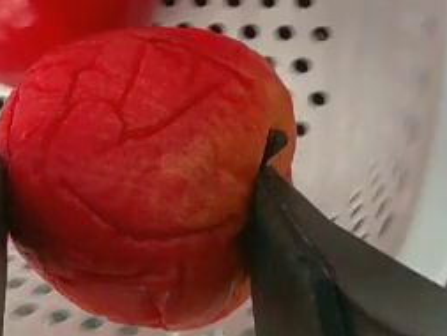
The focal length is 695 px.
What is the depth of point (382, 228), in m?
0.160
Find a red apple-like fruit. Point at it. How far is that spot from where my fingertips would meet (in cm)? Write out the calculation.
Where the fingertips would meet: at (136, 181), depth ≈ 14.9 cm
Red apple-like fruit: at (142, 172), depth ≈ 12.4 cm
Ahead = object depth − fingertip depth = 12.4 − 14.9 = -2.5 cm
Right of the fingertips ≈ 0.1 cm
Down from the fingertips ≈ -0.5 cm
Total distance = √(ahead² + right² + down²) = √((-2.5)² + 0.1² + (-0.5)²) = 2.6 cm
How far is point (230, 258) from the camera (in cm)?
13.0
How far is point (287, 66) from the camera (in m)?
0.233
